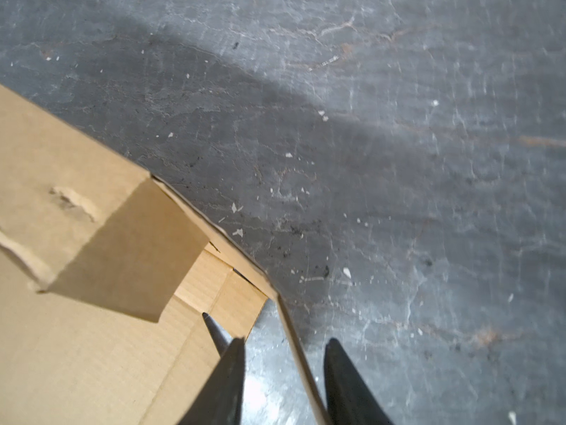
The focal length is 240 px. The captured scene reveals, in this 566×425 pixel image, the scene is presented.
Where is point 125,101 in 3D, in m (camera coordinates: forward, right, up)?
(0.287, -0.188, 0.125)

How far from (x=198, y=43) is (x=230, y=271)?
252mm

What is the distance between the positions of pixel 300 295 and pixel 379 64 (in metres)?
0.23

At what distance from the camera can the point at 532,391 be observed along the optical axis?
0.610ft

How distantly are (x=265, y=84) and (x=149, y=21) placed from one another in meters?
0.18

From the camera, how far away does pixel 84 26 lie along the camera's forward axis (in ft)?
1.04

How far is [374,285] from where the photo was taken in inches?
8.46

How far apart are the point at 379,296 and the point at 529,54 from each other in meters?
0.26

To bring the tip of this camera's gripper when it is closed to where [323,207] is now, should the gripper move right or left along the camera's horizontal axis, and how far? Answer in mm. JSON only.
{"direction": "right", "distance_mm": 39}

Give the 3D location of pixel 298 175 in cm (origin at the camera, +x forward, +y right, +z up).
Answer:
(24.1, 1.5, 3.5)

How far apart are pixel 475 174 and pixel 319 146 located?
145mm

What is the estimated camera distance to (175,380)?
0.734ft

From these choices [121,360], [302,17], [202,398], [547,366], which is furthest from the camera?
[302,17]

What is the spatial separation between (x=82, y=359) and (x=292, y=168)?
0.892 ft

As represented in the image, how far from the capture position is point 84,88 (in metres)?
0.30

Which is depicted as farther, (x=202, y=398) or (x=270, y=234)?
(x=270, y=234)

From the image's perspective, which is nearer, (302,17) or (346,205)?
(346,205)

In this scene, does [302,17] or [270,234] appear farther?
[302,17]

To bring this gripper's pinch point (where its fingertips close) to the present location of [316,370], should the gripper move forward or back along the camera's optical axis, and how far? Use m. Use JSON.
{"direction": "forward", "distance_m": 0.117}

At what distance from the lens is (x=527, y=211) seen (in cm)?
20.6

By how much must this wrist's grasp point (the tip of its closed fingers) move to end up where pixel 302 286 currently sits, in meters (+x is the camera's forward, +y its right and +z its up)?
(0.130, 0.019, -0.014)

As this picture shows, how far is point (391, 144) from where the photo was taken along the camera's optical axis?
232 millimetres

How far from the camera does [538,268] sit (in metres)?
0.20

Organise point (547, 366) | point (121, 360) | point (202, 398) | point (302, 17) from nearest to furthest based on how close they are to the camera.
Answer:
point (202, 398) < point (547, 366) < point (121, 360) < point (302, 17)

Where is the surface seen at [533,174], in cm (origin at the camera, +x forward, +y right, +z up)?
(20.9, 22.3, 3.2)

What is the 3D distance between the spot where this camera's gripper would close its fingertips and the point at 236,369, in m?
0.02

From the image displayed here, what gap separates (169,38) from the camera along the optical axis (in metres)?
0.29
